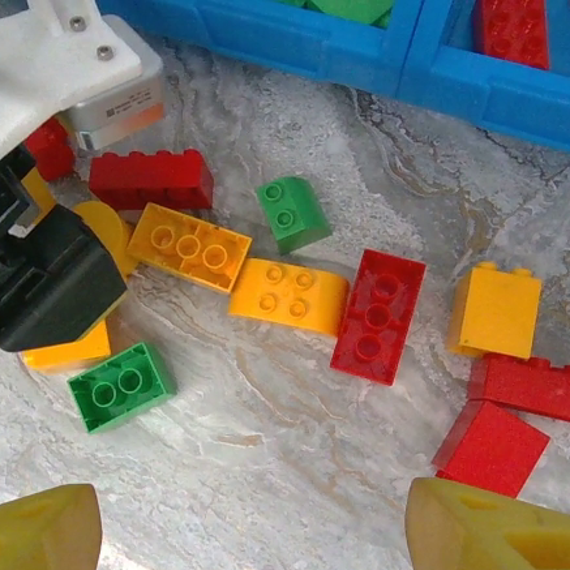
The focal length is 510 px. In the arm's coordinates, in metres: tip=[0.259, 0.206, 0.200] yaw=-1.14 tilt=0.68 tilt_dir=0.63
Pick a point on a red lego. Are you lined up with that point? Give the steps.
Red lego: pixel (386, 287)
Spot straight below the gripper: (308, 456)
Offset right in the image ≈ 0.045 m
Offset up in the image ≈ 0.084 m
Image right, in the arm's axes = (cos(yaw), sin(yaw)) = (cos(-1.14), sin(-1.14)) = (0.418, -0.909)
Image up, in the arm's axes = (-sin(yaw), cos(yaw)) = (0.909, 0.418)
Move = offset right × image right + offset up × image up = 0.045 × (0.418, -0.909) + 0.084 × (0.909, 0.418) = (0.095, -0.006) m
New position = tip + move = (0.259, 0.206) + (0.095, -0.006) = (0.354, 0.200) m
Length of the move = √(0.095² + (-0.006)²) = 0.095 m
Lined up (within 0.02 m)? 0.095 ≥ 0.02, so no
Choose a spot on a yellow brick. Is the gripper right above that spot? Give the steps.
Yellow brick: pixel (497, 303)
Spot straight below the gripper: (308, 456)
Offset right in the image ≈ 0.093 m
Offset up in the image ≈ 0.069 m
Image right, in the arm's axes = (cos(yaw), sin(yaw)) = (cos(-1.14), sin(-1.14)) = (0.418, -0.909)
Image up, in the arm's axes = (-sin(yaw), cos(yaw)) = (0.909, 0.418)
Move = offset right × image right + offset up × image up = 0.093 × (0.418, -0.909) + 0.069 × (0.909, 0.418) = (0.102, -0.056) m
New position = tip + move = (0.259, 0.206) + (0.102, -0.056) = (0.361, 0.150) m
Length of the move = √(0.102² + (-0.056)²) = 0.116 m
Lined up (within 0.02 m)? 0.116 ≥ 0.02, so no
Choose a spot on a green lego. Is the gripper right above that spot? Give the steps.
Green lego: pixel (132, 381)
Spot straight below the gripper: (308, 456)
Offset right in the image ≈ -0.090 m
Offset up in the image ≈ 0.040 m
Image right, in the arm's axes = (cos(yaw), sin(yaw)) = (cos(-1.14), sin(-1.14)) = (0.418, -0.909)
Image up, in the arm's axes = (-sin(yaw), cos(yaw)) = (0.909, 0.418)
Move = offset right × image right + offset up × image up = -0.090 × (0.418, -0.909) + 0.040 × (0.909, 0.418) = (-0.001, 0.099) m
New position = tip + move = (0.259, 0.206) + (-0.001, 0.099) = (0.258, 0.305) m
Length of the move = √((-0.001)² + 0.099²) = 0.099 m
Lined up (within 0.02 m)? 0.099 ≥ 0.02, so no
